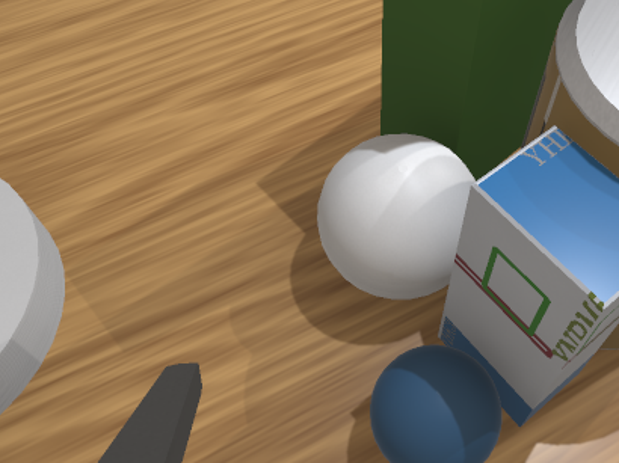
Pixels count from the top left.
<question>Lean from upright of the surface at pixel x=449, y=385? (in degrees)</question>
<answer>80</answer>
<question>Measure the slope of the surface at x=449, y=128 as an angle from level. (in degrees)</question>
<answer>90</answer>
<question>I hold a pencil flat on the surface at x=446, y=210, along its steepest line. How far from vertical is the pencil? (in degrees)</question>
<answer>52</answer>
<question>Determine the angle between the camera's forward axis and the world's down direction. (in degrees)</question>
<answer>30</answer>
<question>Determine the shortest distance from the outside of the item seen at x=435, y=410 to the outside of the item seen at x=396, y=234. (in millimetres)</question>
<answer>17</answer>
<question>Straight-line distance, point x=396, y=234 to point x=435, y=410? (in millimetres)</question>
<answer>52</answer>
